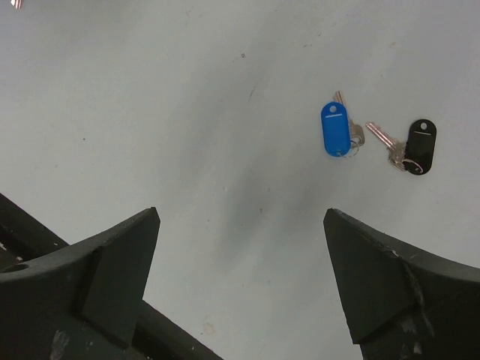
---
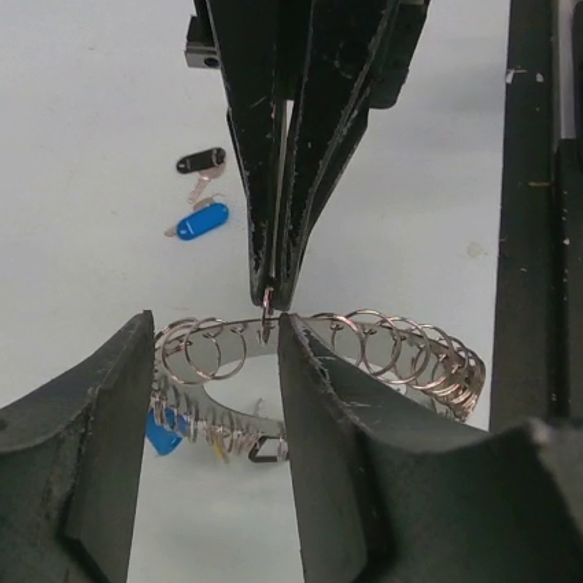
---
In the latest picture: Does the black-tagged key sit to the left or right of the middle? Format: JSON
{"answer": "left"}
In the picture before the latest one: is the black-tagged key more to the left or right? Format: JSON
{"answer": "right"}
